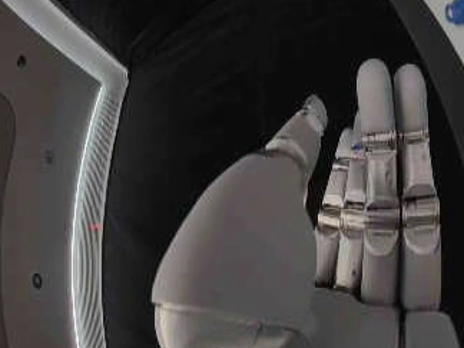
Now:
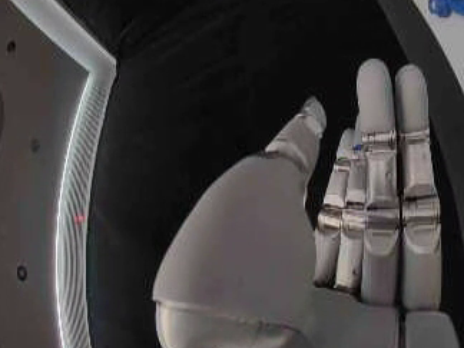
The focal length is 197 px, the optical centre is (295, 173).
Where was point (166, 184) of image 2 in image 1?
[180, 192]
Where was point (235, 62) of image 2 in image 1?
[246, 69]
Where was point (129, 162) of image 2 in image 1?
[143, 171]
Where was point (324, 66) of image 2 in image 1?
[336, 70]
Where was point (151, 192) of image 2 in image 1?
[165, 201]
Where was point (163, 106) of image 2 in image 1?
[176, 115]
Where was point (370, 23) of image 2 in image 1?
[380, 24]
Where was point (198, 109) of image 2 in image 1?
[210, 117]
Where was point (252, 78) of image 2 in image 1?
[264, 84]
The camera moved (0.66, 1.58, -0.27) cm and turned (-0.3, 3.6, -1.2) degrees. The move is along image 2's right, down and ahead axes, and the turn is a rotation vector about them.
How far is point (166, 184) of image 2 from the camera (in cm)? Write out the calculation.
Match in image 1: (180, 192)
Lens distortion: too large to triangulate
Depth by eye ≈ 80.9 cm
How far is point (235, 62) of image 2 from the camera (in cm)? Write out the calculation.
Match in image 1: (246, 69)
Lens distortion: too large to triangulate
Depth by eye ≈ 86.1 cm
